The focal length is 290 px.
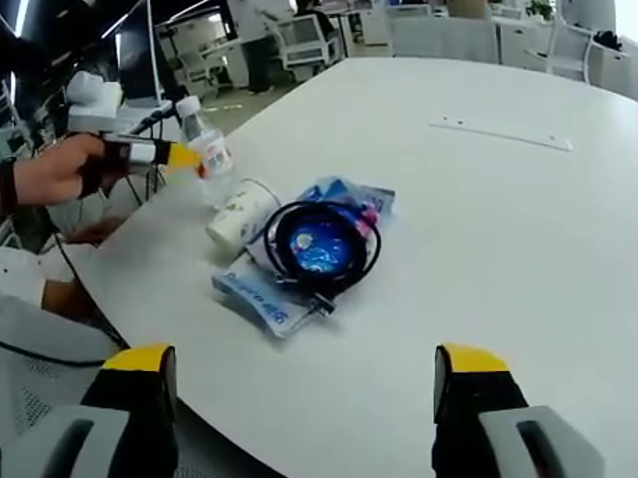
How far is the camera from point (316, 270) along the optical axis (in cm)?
29.6

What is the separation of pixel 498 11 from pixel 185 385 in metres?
4.745

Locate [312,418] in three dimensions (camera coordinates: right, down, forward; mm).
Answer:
(-3, 148, 208)

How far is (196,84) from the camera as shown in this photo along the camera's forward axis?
3963 mm

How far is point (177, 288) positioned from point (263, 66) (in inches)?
146.39

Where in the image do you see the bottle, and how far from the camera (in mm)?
[203,146], 350 mm

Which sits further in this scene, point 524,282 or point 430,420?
point 524,282

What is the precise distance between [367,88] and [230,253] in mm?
625

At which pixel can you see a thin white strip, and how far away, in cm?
[502,132], 45.0 cm

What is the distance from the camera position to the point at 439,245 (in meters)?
0.310

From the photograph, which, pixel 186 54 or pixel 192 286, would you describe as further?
pixel 186 54

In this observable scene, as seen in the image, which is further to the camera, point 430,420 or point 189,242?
point 189,242

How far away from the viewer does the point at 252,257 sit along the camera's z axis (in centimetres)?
32.5

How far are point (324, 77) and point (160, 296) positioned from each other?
0.869 meters

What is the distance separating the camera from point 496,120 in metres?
0.488

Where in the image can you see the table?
(562, 268)

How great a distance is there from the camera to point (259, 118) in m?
0.696

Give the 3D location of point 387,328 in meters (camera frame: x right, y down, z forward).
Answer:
(0.063, 0.082, 0.256)

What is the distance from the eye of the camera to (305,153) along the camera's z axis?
51.1cm

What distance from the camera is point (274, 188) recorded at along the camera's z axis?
45.0 centimetres
